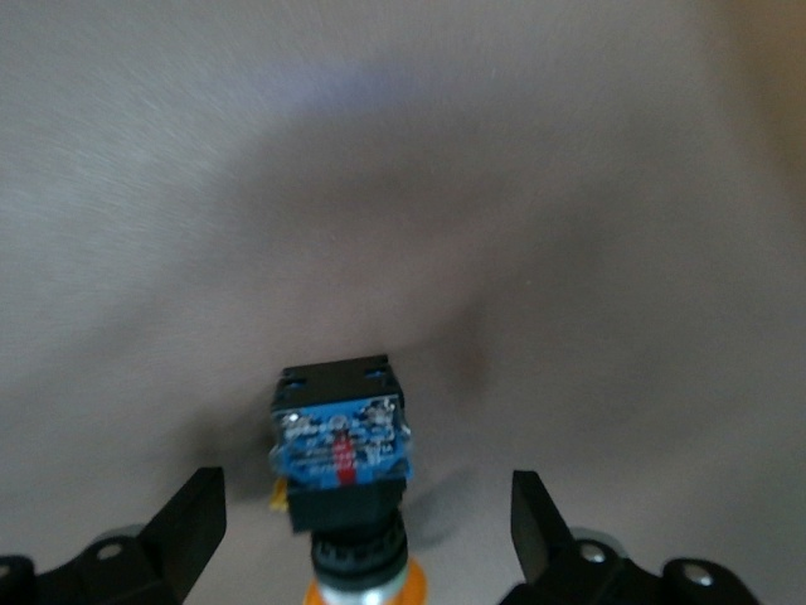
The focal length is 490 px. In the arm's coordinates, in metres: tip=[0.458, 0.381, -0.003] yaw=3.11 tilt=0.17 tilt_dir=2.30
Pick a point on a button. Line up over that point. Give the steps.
Button: pixel (344, 472)
Where the gripper would land: (374, 482)
Gap right in the image ≈ -0.009 m
Gap up in the image ≈ 0.024 m
Image right, in the arm's axes = (cos(yaw), sin(yaw)) = (cos(3.11), sin(3.11)) = (-1.000, 0.032)
Image up, in the arm's axes = (-sin(yaw), cos(yaw)) = (-0.032, -1.000)
Move = gap right · image right + gap up · image up = -0.009 · (-1.000, 0.032) + 0.024 · (-0.032, -1.000) = (0.008, -0.024) m
Target = tip + move = (0.458, 0.381) + (0.008, -0.024) = (0.466, 0.357) m
Length of the move = √(0.008² + (-0.024)²) = 0.025 m
Already lined up (within 0.02 m)? 0.025 ≥ 0.02, so no
